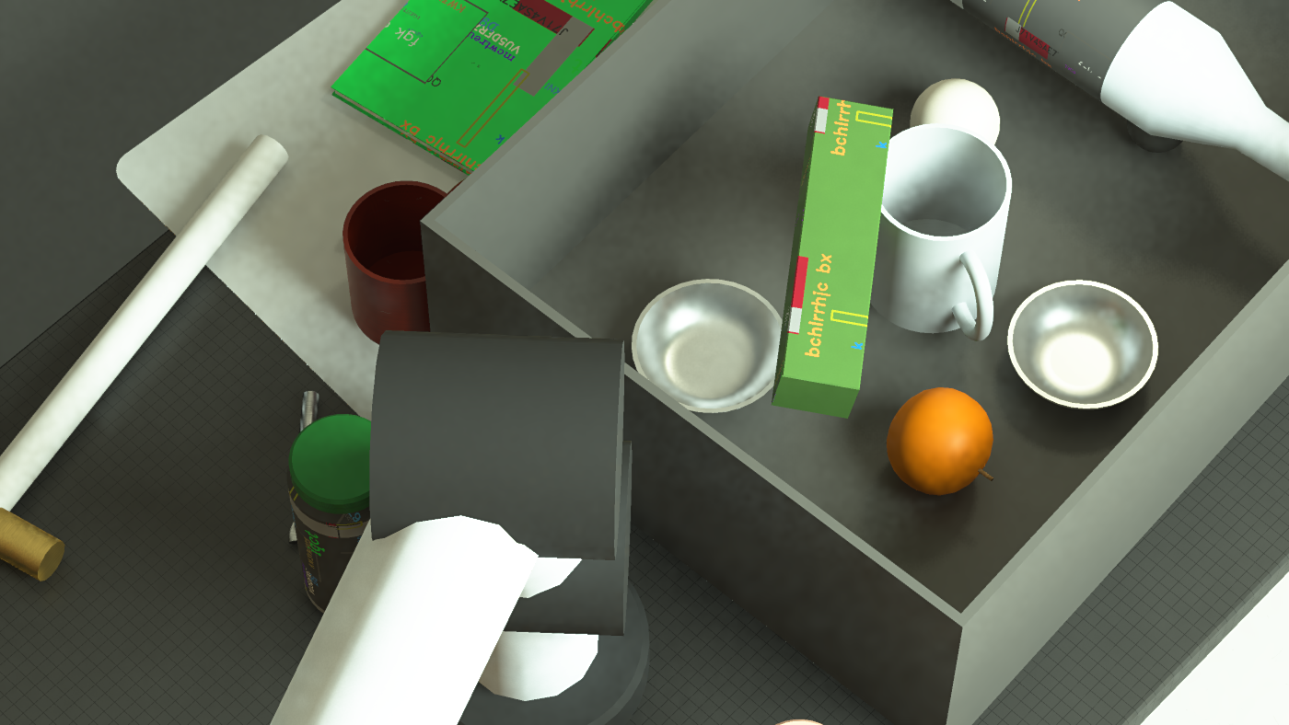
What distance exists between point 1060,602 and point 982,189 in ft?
0.92

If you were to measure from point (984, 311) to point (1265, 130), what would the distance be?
0.701 feet

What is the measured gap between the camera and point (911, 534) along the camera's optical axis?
2170mm

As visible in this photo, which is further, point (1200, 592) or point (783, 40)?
point (783, 40)

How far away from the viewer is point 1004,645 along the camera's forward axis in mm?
2055

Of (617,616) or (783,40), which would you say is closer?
(617,616)

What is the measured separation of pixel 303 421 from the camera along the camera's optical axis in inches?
86.73

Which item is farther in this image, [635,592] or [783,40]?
[783,40]

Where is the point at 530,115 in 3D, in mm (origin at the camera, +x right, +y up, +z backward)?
(-73, 159, -2320)

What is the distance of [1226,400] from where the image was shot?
2.14 meters

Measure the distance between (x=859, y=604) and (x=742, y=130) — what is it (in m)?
0.42

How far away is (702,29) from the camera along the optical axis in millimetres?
2231

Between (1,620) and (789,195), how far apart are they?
56.2cm

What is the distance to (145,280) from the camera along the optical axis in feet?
7.34

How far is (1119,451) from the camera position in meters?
2.01

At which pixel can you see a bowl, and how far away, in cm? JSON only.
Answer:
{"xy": [708, 344], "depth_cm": 223.4}

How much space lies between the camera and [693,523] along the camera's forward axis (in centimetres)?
211.1

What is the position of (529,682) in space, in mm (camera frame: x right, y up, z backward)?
(-65, -183, -2058)
